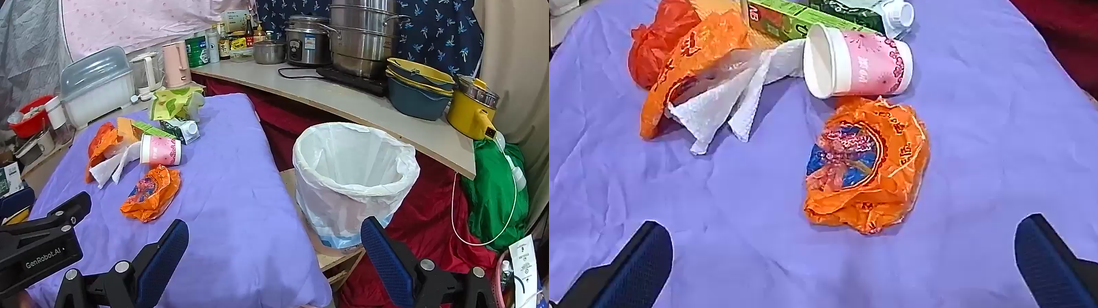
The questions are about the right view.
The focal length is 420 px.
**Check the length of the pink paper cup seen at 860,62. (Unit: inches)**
3.9 in, roughly.

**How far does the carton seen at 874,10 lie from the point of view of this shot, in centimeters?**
About 45.6 cm from the camera.

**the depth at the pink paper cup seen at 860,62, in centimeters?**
It's about 35.0 cm away.

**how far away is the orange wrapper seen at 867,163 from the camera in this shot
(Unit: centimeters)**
Somewhere near 31.9 cm.

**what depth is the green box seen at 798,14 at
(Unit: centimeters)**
About 43.9 cm.

